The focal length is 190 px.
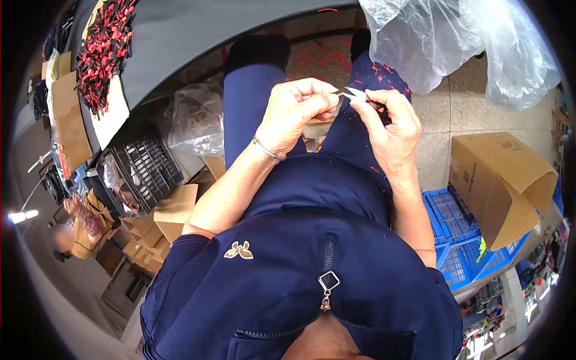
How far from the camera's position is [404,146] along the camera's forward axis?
194 mm

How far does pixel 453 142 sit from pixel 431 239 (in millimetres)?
946

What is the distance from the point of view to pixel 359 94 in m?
0.208

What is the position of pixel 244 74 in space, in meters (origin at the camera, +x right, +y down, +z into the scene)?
(-0.094, -0.190, 0.296)

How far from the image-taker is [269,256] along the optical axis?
0.165m

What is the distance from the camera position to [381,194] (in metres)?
0.320

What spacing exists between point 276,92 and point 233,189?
0.470 feet

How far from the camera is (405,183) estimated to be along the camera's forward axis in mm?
227

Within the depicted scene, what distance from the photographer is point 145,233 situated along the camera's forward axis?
4.311 feet

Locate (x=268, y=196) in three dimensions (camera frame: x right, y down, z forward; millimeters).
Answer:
(-42, 31, 291)

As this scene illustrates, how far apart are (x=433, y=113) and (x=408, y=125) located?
3.107ft

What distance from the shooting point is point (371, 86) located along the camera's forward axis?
0.284 meters

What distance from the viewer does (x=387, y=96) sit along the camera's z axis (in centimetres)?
18.2

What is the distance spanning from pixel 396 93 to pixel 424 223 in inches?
8.70

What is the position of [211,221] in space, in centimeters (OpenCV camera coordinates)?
(-13.5, 7.2, 27.2)

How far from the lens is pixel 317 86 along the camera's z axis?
21.4 cm

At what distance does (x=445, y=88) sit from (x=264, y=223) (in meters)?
1.126
